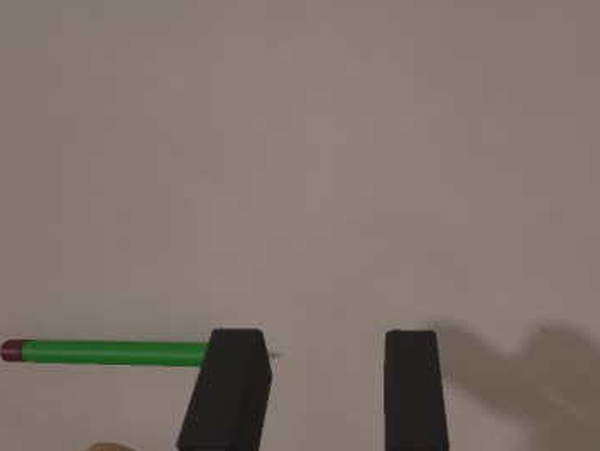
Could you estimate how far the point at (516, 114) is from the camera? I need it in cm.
11.2

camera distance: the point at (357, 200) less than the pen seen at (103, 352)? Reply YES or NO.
YES

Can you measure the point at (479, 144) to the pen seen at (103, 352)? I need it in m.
0.136

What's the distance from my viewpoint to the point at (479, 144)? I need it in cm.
11.7

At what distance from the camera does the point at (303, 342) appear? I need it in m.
0.155

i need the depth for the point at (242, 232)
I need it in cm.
14.6

